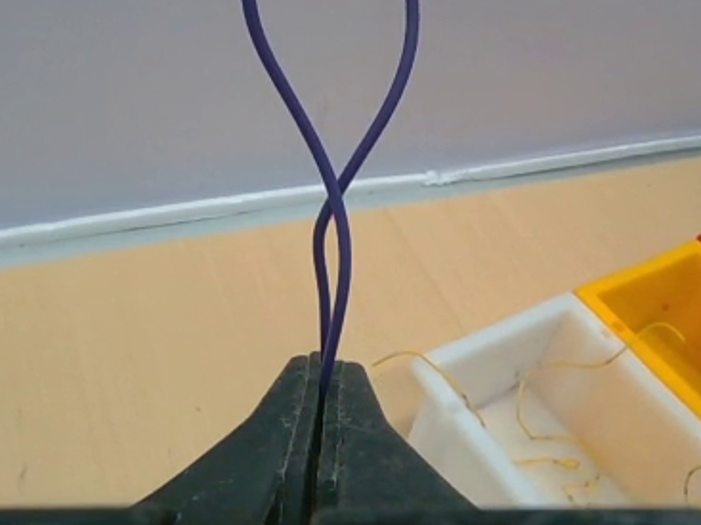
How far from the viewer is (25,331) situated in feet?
1.489

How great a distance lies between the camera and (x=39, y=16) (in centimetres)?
42.3

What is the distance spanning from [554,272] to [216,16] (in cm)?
30.2

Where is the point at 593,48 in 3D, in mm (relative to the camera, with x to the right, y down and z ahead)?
(197, -173, 610)

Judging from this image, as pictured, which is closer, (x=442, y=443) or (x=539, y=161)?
(x=442, y=443)

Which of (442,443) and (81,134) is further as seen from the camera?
(81,134)

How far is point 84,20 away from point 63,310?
0.175 metres

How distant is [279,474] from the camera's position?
86 mm

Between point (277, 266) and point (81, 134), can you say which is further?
point (277, 266)

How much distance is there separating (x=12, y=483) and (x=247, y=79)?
0.287m

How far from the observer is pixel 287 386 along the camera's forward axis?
0.124 m

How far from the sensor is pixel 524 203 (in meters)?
0.620

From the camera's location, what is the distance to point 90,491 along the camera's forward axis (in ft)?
1.270

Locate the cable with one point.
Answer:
(325, 14)

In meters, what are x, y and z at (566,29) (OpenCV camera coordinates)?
(0.167, -0.180, 0.583)

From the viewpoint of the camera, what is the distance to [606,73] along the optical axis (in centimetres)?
63.7

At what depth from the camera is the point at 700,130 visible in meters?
0.749

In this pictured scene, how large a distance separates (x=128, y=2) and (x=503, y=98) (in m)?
0.307
